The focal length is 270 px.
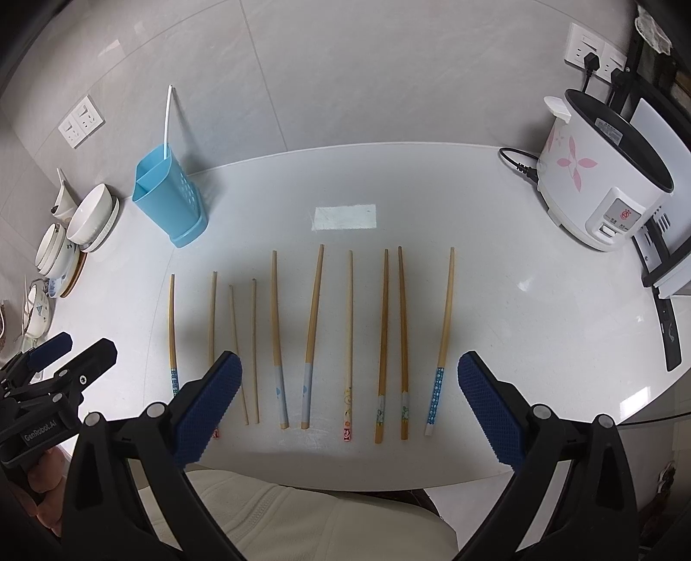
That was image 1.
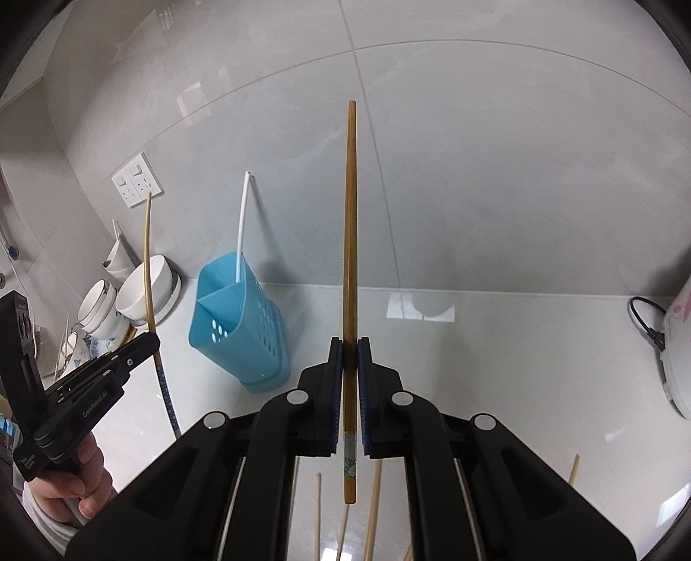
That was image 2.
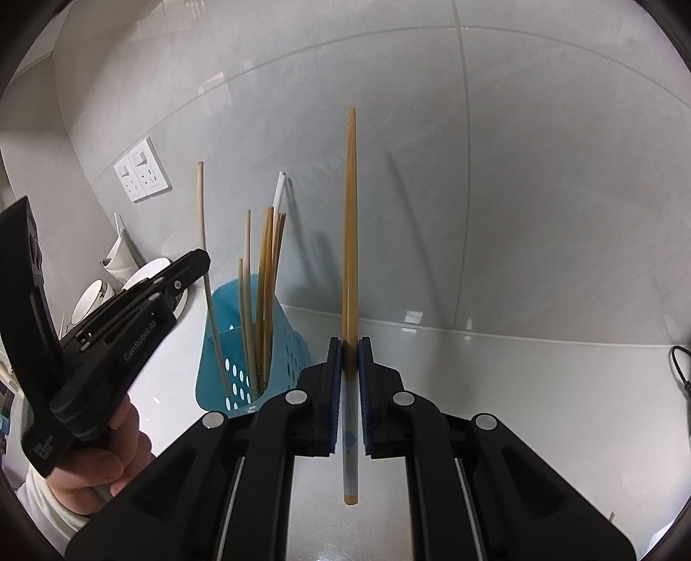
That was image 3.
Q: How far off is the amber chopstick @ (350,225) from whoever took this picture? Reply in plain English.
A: About 138 mm.
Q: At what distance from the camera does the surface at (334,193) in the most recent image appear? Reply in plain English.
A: The depth is 246 mm.
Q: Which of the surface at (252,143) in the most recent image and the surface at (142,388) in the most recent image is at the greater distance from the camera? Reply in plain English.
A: The surface at (142,388) in the most recent image is further.
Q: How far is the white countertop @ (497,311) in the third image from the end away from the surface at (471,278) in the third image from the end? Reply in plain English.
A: The distance is about 57 mm.
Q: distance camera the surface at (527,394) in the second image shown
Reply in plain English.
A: About 256 mm from the camera.
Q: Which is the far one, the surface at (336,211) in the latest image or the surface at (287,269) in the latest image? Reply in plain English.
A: The surface at (287,269) in the latest image sits farther back.
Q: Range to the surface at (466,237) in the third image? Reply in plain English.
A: Maybe 231 mm.
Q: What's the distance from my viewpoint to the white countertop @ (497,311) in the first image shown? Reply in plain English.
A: Around 305 mm.
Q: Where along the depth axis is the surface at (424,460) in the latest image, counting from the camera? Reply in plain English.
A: 50 mm from the camera.
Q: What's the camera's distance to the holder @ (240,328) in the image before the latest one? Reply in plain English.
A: 264 mm or so.
